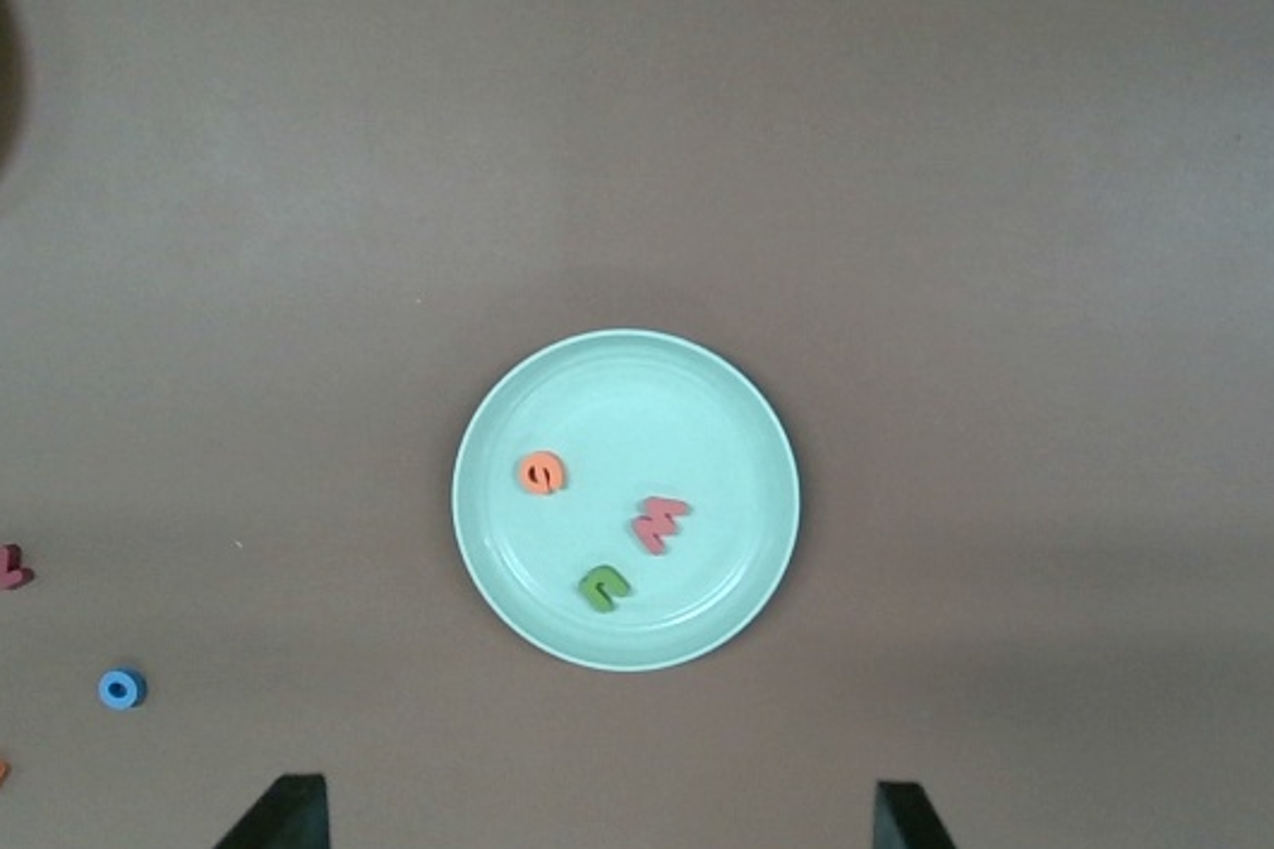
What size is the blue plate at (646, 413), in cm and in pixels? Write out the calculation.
Actual size ≈ 19.7 cm
Opposite edges: (454, 500), (797, 500)
Size in the image = 797 − 454 = 343 px
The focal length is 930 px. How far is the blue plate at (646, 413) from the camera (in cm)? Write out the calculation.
Distance = focal length × actual size ÷ size in the image = 930 × 19.7 ÷ 343 = 53.4 cm
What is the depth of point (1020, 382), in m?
0.54
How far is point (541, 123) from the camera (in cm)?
52.4
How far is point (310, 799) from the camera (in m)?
0.14
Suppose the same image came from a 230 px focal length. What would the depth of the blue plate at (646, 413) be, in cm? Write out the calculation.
Distance = focal length × actual size ÷ size in the image = 230 × 19.7 ÷ 343 = 13.2 cm
